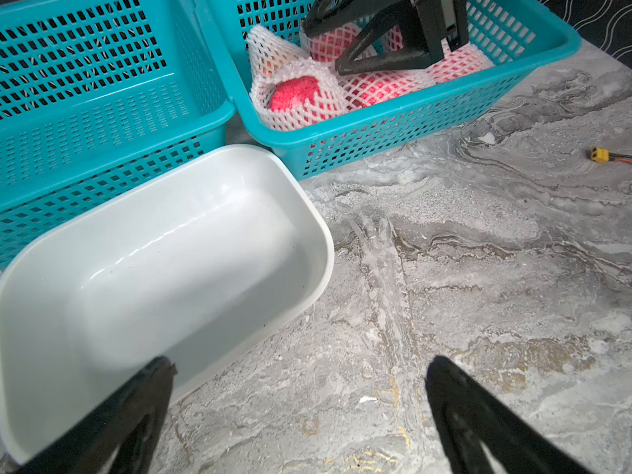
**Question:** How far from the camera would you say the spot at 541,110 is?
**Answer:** Roughly 37.6 cm.

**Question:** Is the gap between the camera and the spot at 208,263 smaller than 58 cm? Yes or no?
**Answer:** Yes

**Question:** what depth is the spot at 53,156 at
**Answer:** Depth: 30.8 cm.

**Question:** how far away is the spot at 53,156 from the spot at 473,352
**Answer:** About 50.8 cm apart.

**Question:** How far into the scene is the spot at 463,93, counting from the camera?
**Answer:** I'd estimate 27.1 cm.

